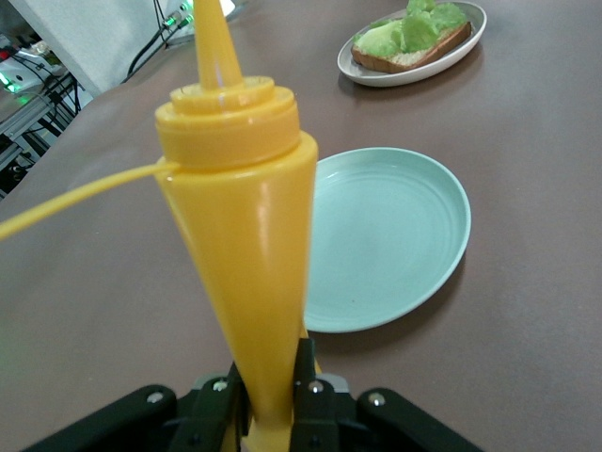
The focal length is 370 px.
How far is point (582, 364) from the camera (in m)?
0.209
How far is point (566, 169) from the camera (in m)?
0.299
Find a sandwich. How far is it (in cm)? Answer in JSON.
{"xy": [402, 44], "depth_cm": 47.2}
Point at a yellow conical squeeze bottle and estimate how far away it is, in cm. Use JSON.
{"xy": [239, 195], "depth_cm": 7.9}
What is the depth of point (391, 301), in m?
0.266
